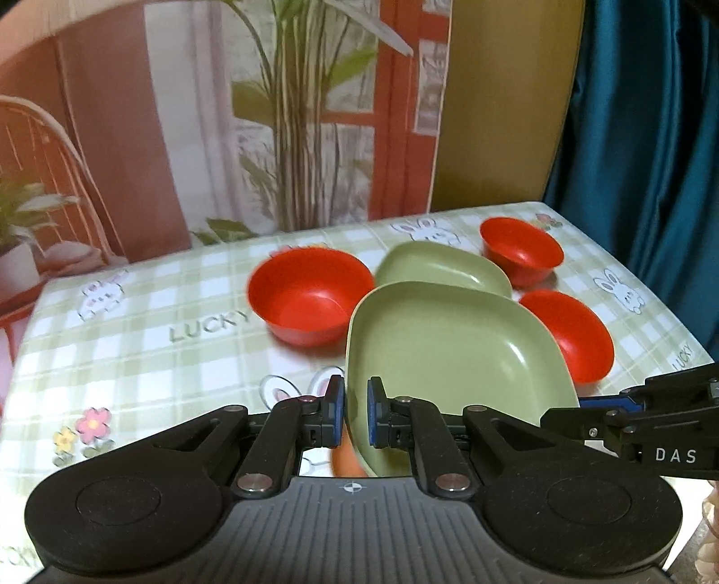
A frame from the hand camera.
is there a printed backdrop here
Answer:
yes
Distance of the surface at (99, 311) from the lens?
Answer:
32 cm
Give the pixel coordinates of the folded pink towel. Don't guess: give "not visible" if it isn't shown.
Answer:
not visible
